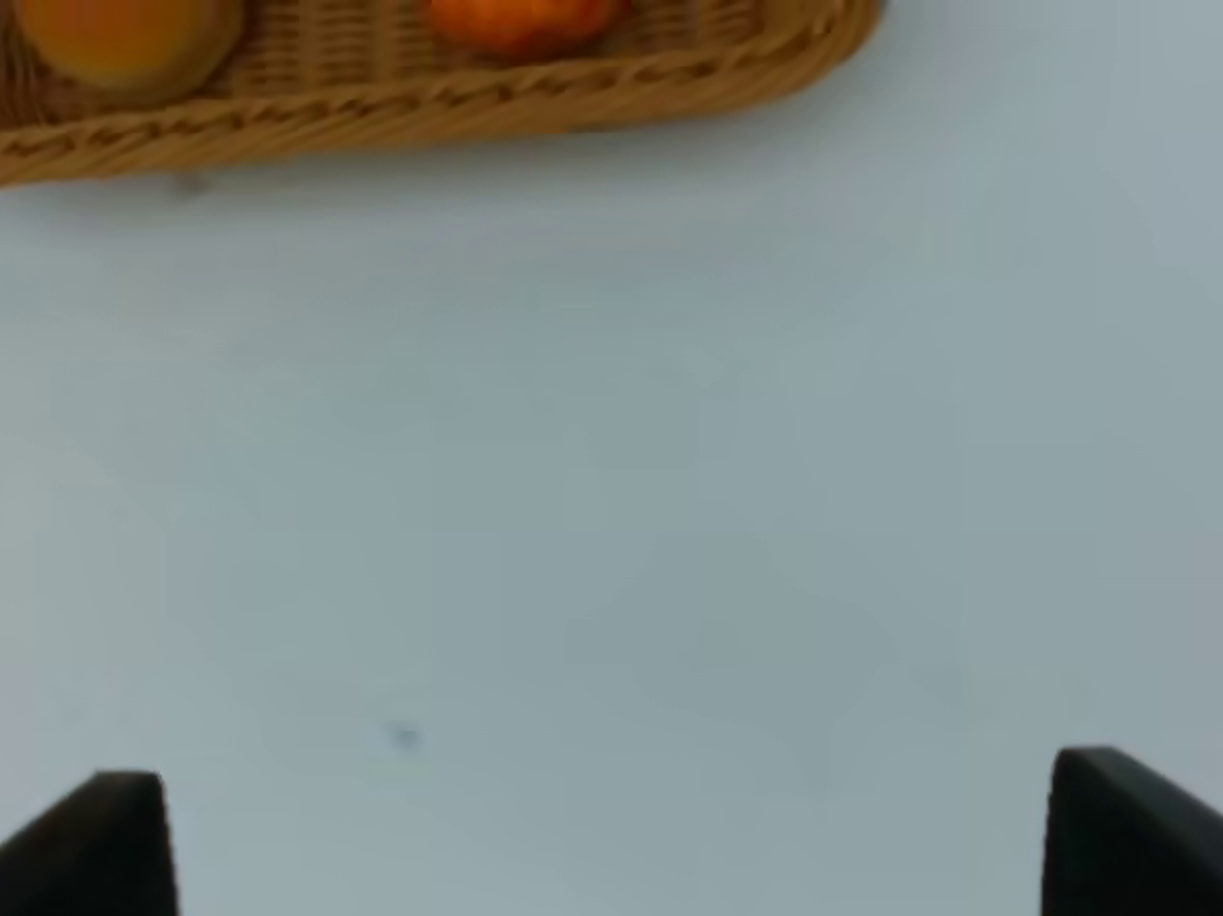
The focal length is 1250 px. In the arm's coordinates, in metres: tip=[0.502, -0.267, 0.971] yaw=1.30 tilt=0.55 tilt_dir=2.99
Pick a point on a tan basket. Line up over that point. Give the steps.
Tan basket: pixel (422, 115)
Where the gripper would land: (637, 743)
Offset right in the image: about -0.055 m
Offset up in the image: about 0.167 m
Image right, in the arm's axes = (cos(yaw), sin(yaw)) = (cos(1.30), sin(1.30)) = (0.267, 0.964)
Image up, in the arm's axes = (-sin(yaw), cos(yaw)) = (-0.964, 0.267)
Move = offset right * image right + offset up * image up = -0.055 * (0.267, 0.964) + 0.167 * (-0.964, 0.267) = (-0.176, -0.008) m
Target = tip + move = (0.502, -0.267) + (-0.176, -0.008) = (0.326, -0.275) m
Distance to move = sqrt((-0.176)^2 + (-0.008)^2) = 0.176 m
Lined up already (within 0.02 m)? 0.176 >= 0.02, so no
